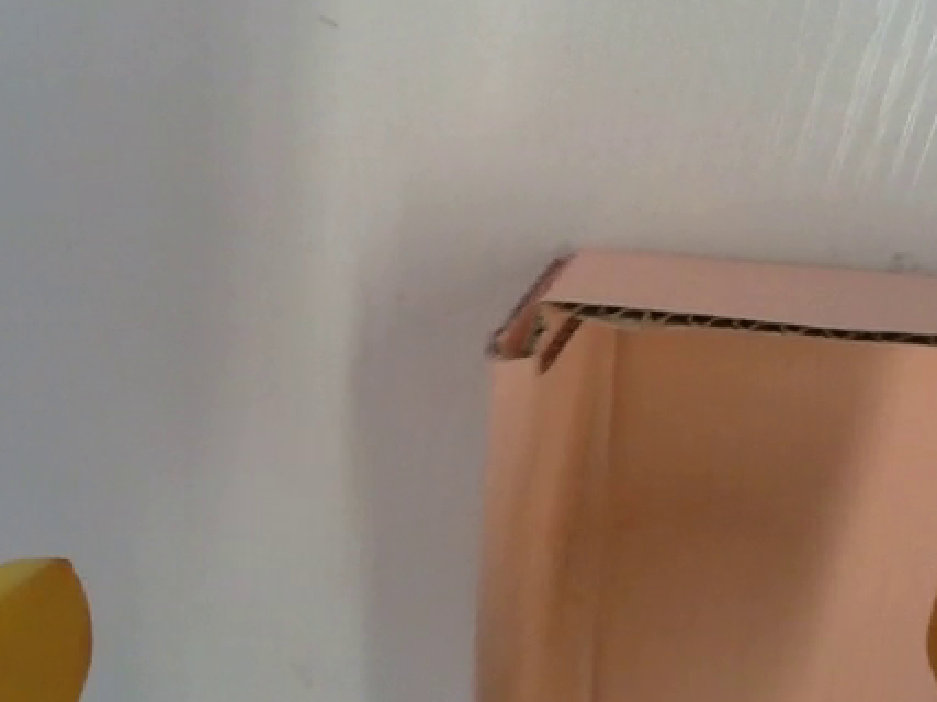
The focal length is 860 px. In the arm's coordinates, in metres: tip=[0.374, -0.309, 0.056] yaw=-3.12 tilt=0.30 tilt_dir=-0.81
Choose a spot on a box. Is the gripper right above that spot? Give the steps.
Box: pixel (830, 507)
Going straight down, the gripper lands at: (565, 453)
Offset right in the picture ≈ 0.040 m
Offset up in the picture ≈ -0.008 m
Picture right, in the arm's axes = (cos(yaw), sin(yaw)) = (cos(-3.12), sin(-3.12)) = (-1.000, -0.022)
Picture up, in the arm's axes = (-sin(yaw), cos(yaw)) = (0.022, -1.000)
Move = offset right × picture right + offset up × picture up = 0.040 × (-1.000, -0.022) + (-0.008) × (0.022, -1.000) = (-0.040, 0.007) m
New position = tip + move = (0.374, -0.309) + (-0.040, 0.007) = (0.334, -0.302) m
Length of the move = √((-0.040)² + 0.007²) = 0.041 m
Lined up (within 0.02 m)? 0.041 ≥ 0.02, so no
